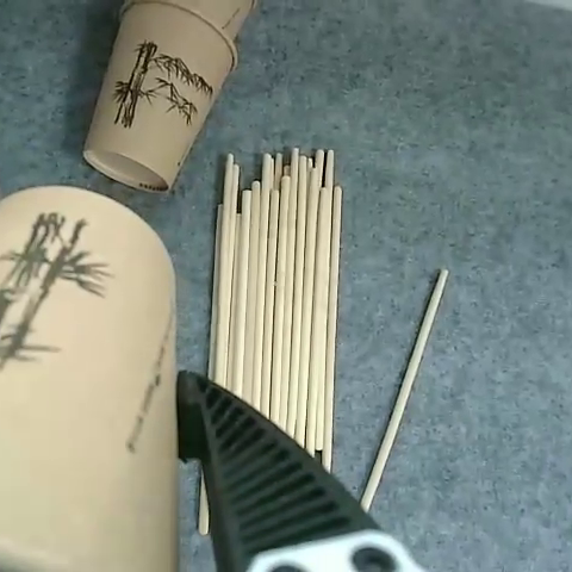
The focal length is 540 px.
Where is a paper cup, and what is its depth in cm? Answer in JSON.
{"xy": [171, 64], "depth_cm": 30.1}
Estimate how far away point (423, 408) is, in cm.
33.3
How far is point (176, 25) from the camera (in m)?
0.30
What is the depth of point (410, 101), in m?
0.38
